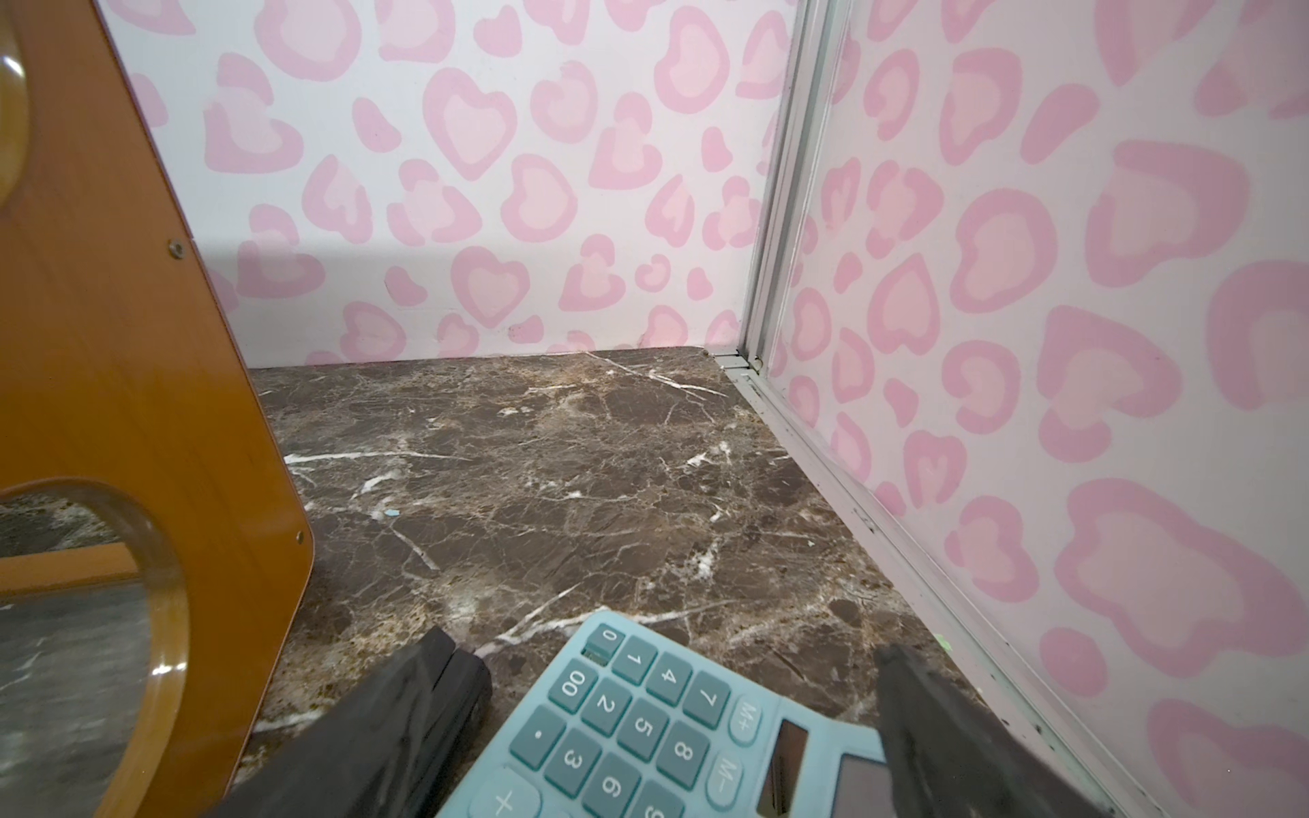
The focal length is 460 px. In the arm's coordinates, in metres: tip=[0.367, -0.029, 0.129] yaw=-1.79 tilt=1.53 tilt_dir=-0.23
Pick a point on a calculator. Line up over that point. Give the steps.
Calculator: at (638, 731)
Where the gripper would land: below the picture
Offset right in the picture ≈ 0.001 m
Offset up in the picture ≈ 0.037 m
Picture right, in the arm's axes = (cos(yaw), sin(yaw)) = (cos(-1.79), sin(-1.79)) = (-0.217, -0.976)
Picture up, in the arm's axes = (-sin(yaw), cos(yaw)) = (0.976, -0.217)
Move = offset right × picture right + offset up × picture up = 0.001 × (-0.217, -0.976) + 0.037 × (0.976, -0.217) = (0.036, -0.009) m
New position = tip + move = (0.367, -0.029) + (0.036, -0.009) = (0.403, -0.038) m
Length of the move = √(0.036² + (-0.009)²) = 0.037 m
Lined up before the move (within 0.02 m)? 0.037 ≥ 0.02, so no
